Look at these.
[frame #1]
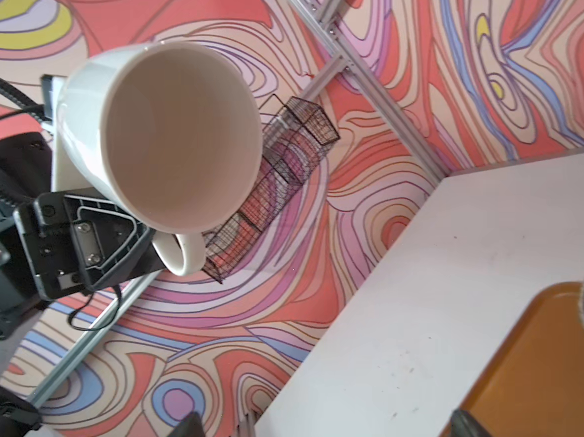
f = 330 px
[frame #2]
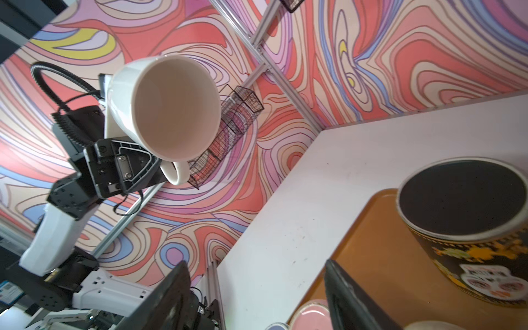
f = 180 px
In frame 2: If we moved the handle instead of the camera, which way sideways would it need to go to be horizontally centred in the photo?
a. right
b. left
a

